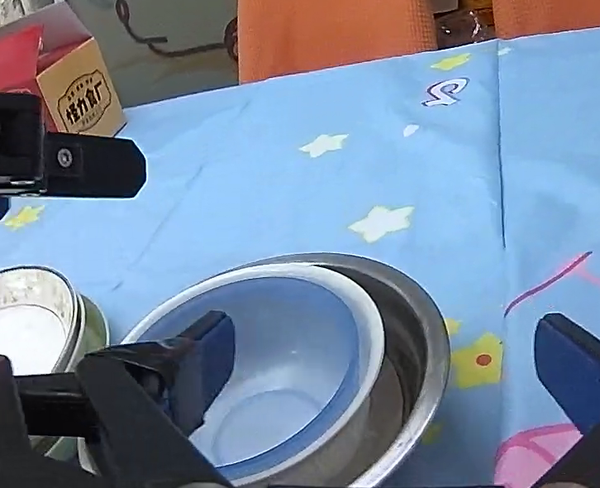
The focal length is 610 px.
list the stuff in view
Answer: Several bowls, a cardboard box, black and blue gripper parts, a patterned tablecloth and orange chair backs.
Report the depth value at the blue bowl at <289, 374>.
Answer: ~10.5 in.
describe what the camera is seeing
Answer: A robot gripper's dark fingers are reaching over nested bowls on a light blue patterned tablecloth, with a box and orange chair backs behind.
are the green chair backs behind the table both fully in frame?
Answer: They're orange, not green, and both are cut off.
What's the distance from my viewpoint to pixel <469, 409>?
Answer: ~9.2 in.
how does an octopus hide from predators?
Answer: It changes its skin color and texture to blend in, and can squirt ink to cover its escape.
